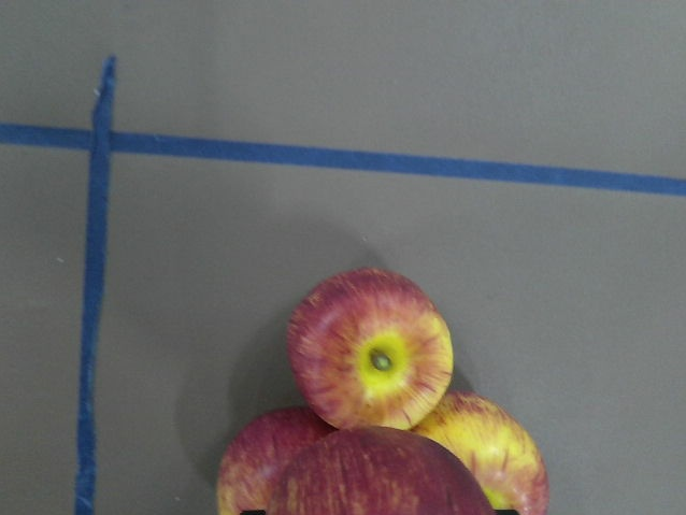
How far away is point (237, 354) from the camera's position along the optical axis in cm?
25.0

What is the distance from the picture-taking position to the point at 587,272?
0.268 metres

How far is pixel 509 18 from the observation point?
0.835 ft

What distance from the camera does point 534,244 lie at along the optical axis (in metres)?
0.264

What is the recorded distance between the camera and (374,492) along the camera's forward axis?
4.96 inches

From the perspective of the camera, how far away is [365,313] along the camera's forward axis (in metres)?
0.198

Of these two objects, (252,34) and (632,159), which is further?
(632,159)

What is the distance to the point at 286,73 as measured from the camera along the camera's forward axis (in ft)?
0.803

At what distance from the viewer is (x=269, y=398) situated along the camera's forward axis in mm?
253

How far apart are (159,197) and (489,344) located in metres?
0.184

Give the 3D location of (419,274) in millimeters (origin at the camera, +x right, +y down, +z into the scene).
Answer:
(40, 9, 258)

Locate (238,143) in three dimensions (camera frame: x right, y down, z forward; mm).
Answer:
(-51, -56, 243)

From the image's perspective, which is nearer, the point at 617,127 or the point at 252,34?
the point at 252,34

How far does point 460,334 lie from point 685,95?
6.97 inches

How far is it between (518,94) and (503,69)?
1.5cm

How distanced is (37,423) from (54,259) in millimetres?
81

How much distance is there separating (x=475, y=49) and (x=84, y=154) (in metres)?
0.199

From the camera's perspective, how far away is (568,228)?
265 mm

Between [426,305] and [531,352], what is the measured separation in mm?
96

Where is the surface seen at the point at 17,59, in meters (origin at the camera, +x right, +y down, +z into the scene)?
(-0.151, -0.092, 0.231)

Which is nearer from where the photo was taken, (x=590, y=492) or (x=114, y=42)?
(x=114, y=42)
